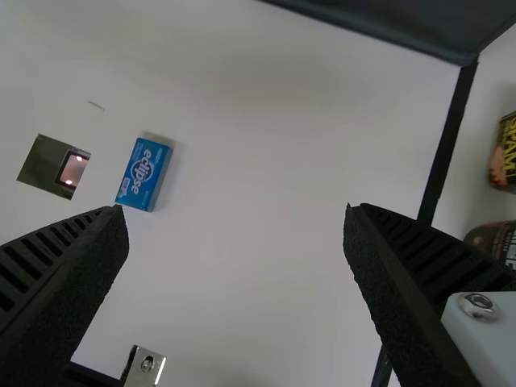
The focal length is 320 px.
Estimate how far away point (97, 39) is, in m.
0.393
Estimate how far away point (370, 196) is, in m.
0.372
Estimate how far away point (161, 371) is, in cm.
34.4
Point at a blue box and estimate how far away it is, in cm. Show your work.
Location: (146, 169)
Endpoints: (133, 206), (154, 142)
Size in the image = sqrt((154 - 133)^2 + (206 - 142)^2) = 67 px
True size ≈ 7.5 cm
Distance = focal length * true size / size in the image = 320 * 7.5 / 67 = 35.8 cm
